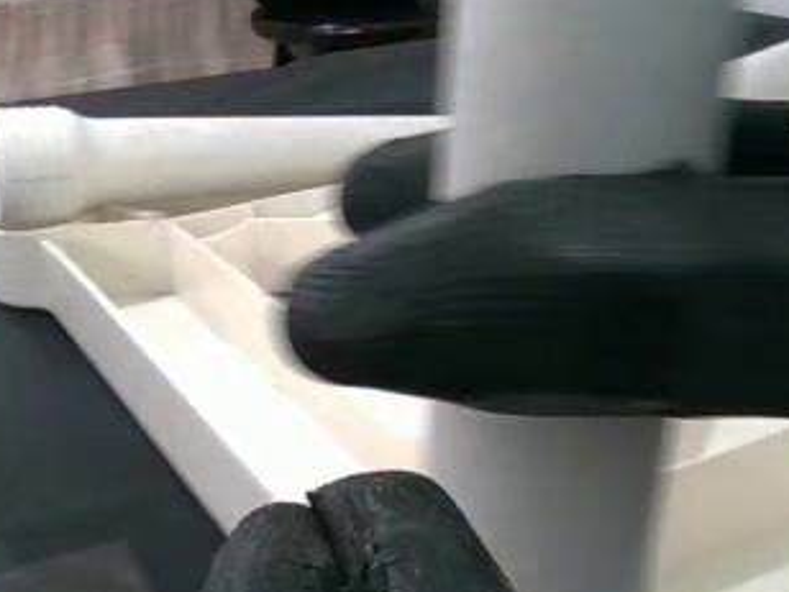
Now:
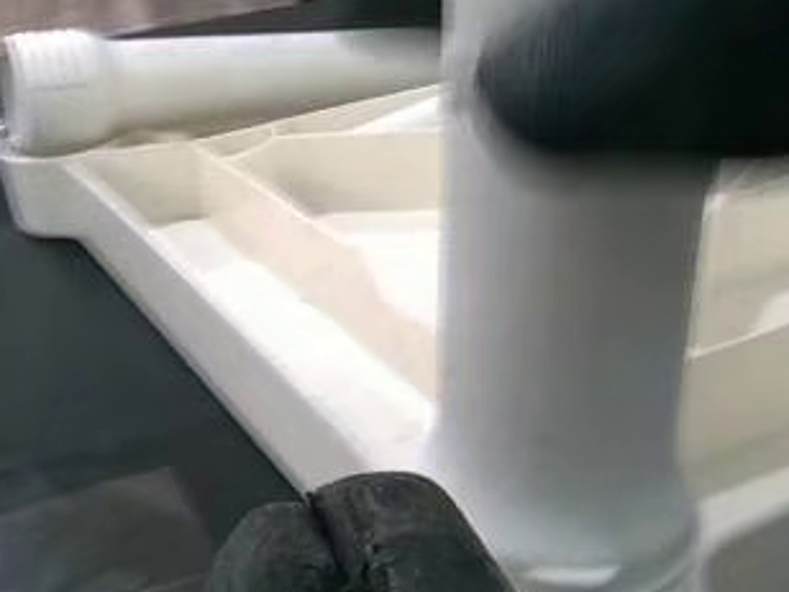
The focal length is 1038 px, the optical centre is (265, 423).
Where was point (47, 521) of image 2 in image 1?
out of view
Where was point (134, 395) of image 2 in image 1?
[95, 467]
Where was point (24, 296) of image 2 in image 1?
out of view
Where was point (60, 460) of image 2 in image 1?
[20, 530]
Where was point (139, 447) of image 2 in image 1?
[98, 520]
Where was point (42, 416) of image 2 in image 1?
[4, 484]
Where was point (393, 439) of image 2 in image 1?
hidden
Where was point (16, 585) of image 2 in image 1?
out of view
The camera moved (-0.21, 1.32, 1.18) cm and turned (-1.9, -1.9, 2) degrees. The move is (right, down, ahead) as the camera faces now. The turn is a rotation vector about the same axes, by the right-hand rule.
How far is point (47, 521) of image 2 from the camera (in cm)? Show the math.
In image 1: out of view, so can't triangulate
Depth by eye ≈ 27.7 cm
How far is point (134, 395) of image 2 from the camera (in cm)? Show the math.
In image 1: (95, 467)
Lens distortion: small
Without the rotation = (95, 467) rotated by (1.9, 1.9, -2) degrees = (131, 438)
Disparity in y = 438 - 395 = 43 px
Pixels from centre = 438 - 423 = 15 px
Depth = (focal length · move down - pixels from centre · move ahead) / disparity = (1038 · 1.32 - 15 · 1.18) / 43 = (1370.16 - 17.7) / 43 = 1352.46 / 43 = 31.5 cm
